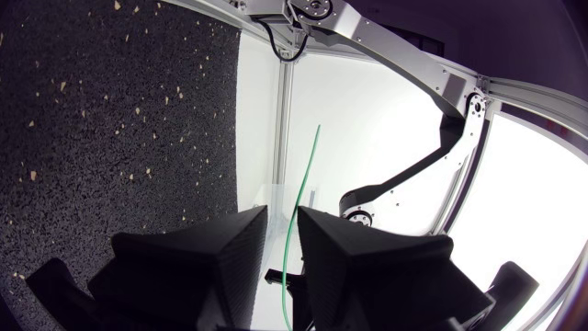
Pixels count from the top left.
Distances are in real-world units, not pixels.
What's the length of the vector from point (185, 17) to point (155, 174)?
Answer: 16.3 cm.
How far off is point (254, 88) from point (401, 219)?
Answer: 78.2 cm.
Please compute the straight-line distance between point (446, 77) and point (209, 114).
Answer: 36.1 cm.
Tell me which of point (155, 174) and point (400, 160) sits nearer to the lens.
Answer: Point (155, 174).
Point (446, 77) or point (401, 219), farther from camera?
Answer: Point (401, 219).
Of the two, point (209, 114) and point (185, 17), which is closest to the camera?
Answer: Point (185, 17).
